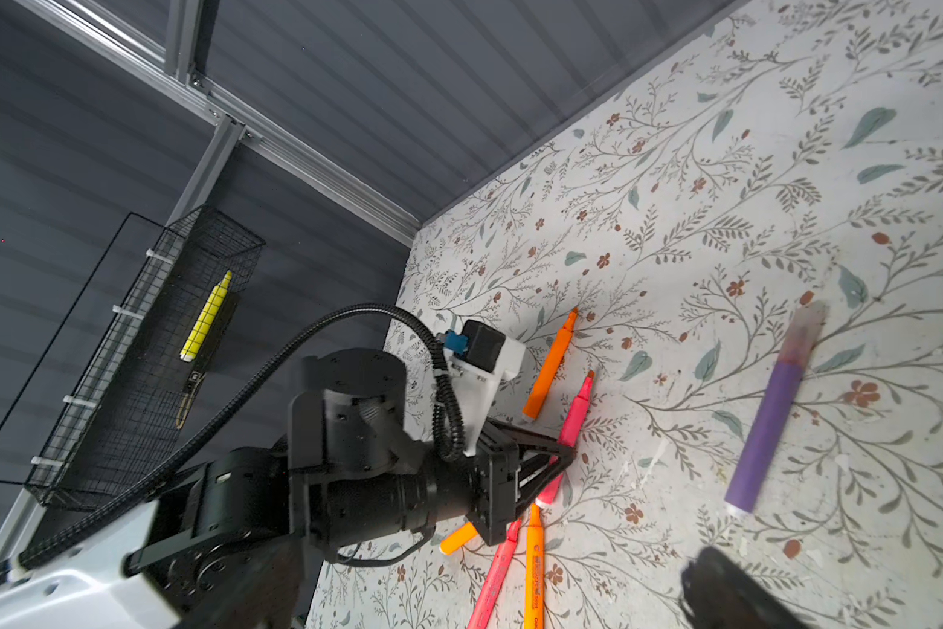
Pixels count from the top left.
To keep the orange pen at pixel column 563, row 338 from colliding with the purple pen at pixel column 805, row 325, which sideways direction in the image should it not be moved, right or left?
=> right
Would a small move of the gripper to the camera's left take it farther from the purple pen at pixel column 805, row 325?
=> yes
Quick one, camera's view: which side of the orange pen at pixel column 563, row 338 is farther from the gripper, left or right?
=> right
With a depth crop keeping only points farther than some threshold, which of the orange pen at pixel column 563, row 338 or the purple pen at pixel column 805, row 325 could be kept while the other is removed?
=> the orange pen
